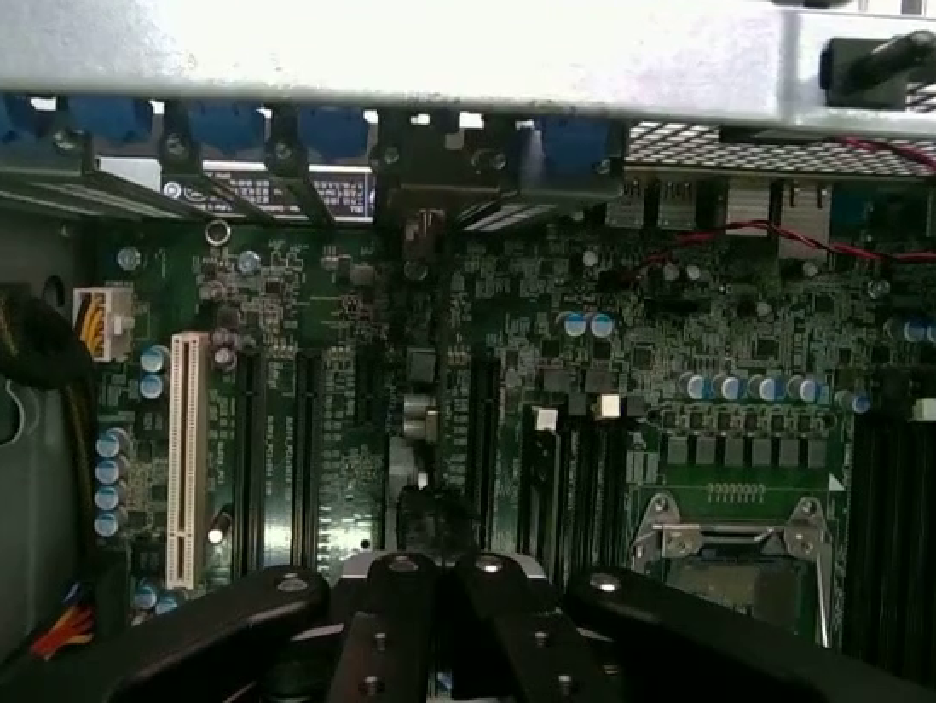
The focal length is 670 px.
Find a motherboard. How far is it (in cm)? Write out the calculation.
Location: (572, 395)
Edges: (100, 413), (859, 437)
Apparent span = sqrt((859 - 100)^2 + (437 - 413)^2) = 759 px
Actual span ≈ 27.4 cm
Depth = focal length * actual span / apparent span = 670 * 27.4 / 759 = 24.2 cm
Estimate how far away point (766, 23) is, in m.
0.089
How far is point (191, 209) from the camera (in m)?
0.201
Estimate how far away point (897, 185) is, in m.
0.213
